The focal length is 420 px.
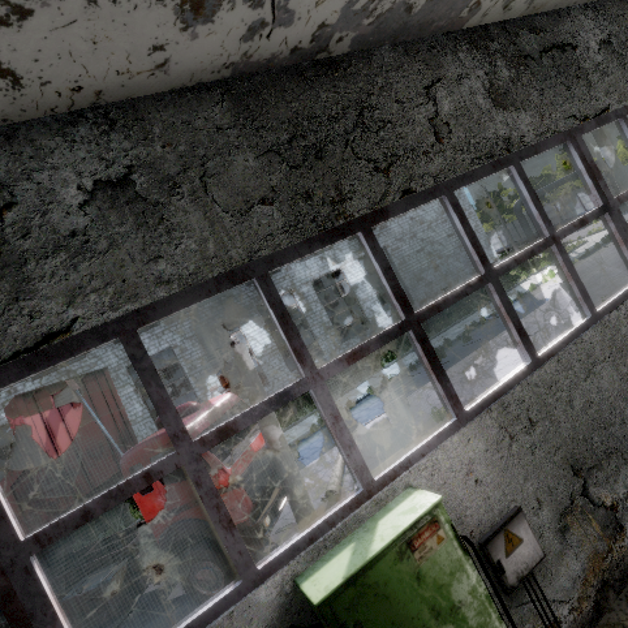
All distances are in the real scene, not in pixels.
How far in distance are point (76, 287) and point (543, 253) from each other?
3867 centimetres

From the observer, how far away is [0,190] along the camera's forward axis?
128 inches

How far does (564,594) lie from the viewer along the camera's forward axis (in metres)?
4.47

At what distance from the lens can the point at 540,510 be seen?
4.57 m

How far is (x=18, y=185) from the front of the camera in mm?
3310

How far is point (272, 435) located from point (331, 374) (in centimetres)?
564

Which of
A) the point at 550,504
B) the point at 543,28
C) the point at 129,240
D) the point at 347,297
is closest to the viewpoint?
the point at 129,240

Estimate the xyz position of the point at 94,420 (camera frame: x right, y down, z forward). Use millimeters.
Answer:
(-5422, 2624, 10204)

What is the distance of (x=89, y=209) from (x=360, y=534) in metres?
3.63

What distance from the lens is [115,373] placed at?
80.4 ft

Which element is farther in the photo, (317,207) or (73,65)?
(317,207)

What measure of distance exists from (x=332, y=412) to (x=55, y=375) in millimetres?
24525

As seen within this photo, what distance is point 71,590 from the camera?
9.19 meters

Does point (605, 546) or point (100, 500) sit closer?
point (100, 500)

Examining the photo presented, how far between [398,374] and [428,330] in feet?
27.9

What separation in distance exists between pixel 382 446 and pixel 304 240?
396 inches

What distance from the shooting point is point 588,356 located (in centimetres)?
532

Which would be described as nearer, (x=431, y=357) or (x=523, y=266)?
(x=431, y=357)

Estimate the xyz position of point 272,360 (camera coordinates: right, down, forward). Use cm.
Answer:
(-278, 314, 2818)

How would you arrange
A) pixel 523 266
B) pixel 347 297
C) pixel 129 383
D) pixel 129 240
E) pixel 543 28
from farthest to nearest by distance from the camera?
1. pixel 347 297
2. pixel 523 266
3. pixel 129 383
4. pixel 543 28
5. pixel 129 240

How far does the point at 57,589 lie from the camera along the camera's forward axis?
9805mm

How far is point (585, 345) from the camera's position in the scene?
5.33 meters

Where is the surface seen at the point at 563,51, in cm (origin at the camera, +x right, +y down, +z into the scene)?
(379, -399, 641)
